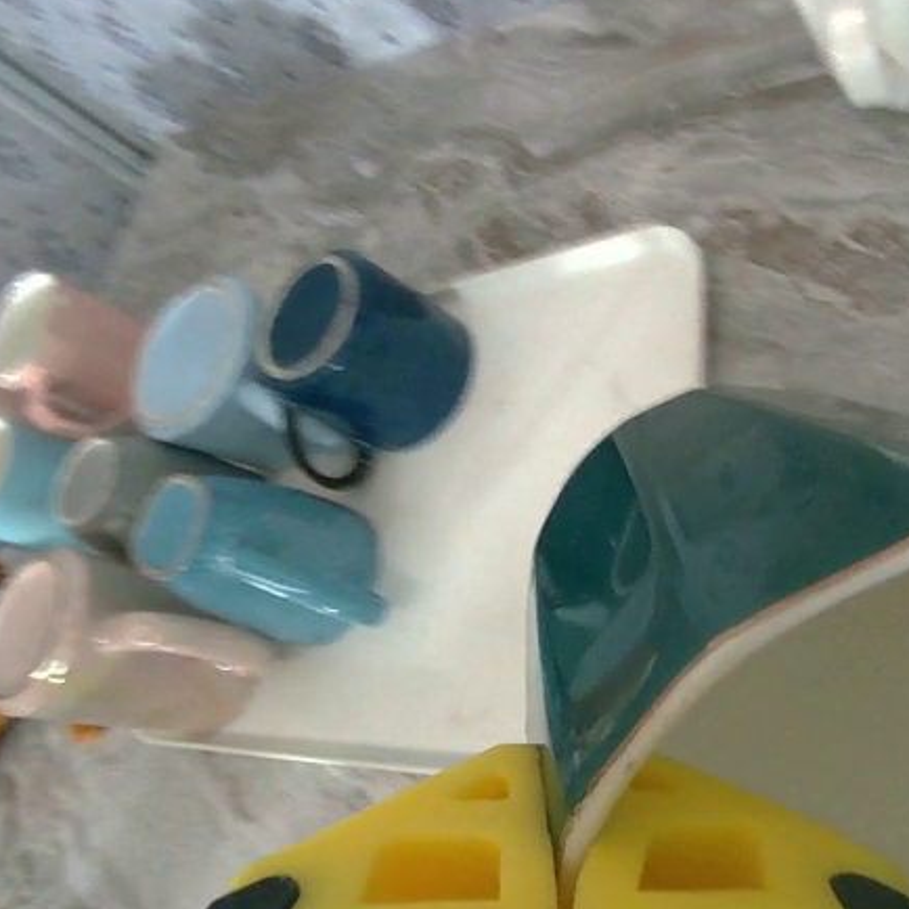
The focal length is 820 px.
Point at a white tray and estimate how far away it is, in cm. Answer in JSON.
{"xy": [589, 329], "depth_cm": 42.6}
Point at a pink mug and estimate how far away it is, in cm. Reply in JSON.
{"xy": [59, 348], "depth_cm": 53.7}
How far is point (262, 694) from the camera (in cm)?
46.7
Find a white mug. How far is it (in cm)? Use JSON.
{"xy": [82, 641], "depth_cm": 39.0}
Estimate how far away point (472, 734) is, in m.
0.383
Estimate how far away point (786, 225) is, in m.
0.386
